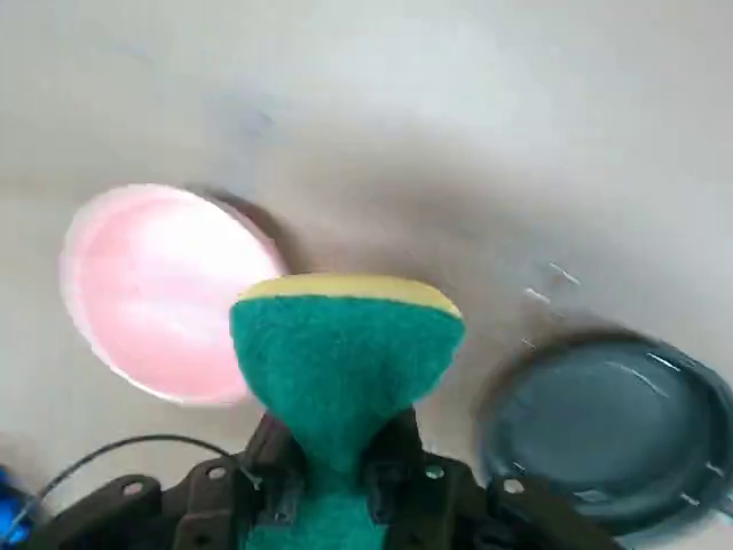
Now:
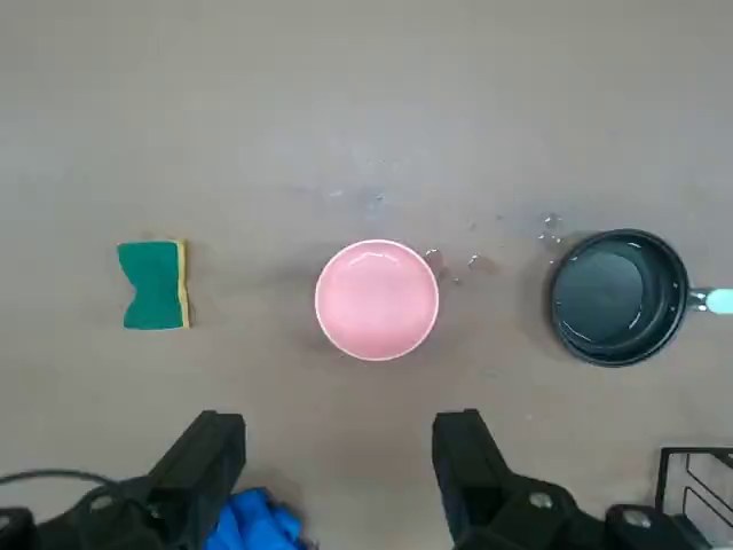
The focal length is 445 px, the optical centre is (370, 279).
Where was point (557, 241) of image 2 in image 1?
[547, 313]
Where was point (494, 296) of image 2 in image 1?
hidden
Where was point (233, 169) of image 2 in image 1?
out of view
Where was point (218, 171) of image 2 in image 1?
out of view
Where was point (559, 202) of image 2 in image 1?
[583, 249]
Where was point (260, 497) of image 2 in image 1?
out of view
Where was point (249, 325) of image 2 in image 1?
[7, 246]
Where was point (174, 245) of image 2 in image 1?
out of view
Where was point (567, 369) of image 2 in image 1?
hidden
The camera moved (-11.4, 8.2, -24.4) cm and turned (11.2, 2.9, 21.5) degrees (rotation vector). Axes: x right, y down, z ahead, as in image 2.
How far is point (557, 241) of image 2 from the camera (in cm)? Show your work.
In image 1: (547, 313)
Lens distortion: small
Without the rotation = (547, 313) rotated by (-11.2, -2.9, -21.5) degrees = (541, 335)
Disparity in y = 335 − 241 = 94 px
Pixels from centre = 335 − 279 = 56 px
Depth = (focal length × move down − pixels from centre × move ahead) ÷ disparity = (445 × 8.2 − 56 × (-24.4)) ÷ 94 = (3649 − (-1366.4)) ÷ 94 = 5015.4 ÷ 94 = 53.4 cm
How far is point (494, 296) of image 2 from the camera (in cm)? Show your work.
In image 1: hidden, so can't triangulate
Depth by eye ≈ 54.1 cm
